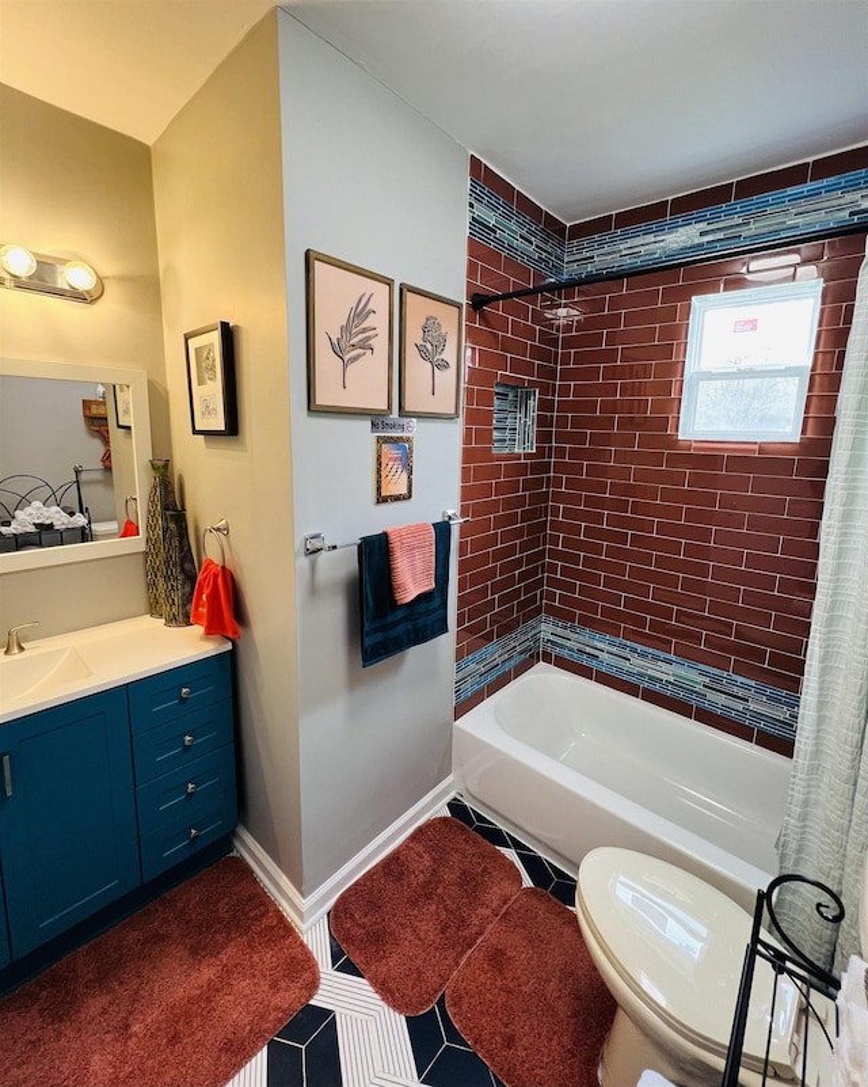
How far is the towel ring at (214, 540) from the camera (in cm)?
174.1
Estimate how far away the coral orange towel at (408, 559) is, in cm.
170.2
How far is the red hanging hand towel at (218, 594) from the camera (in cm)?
167.1
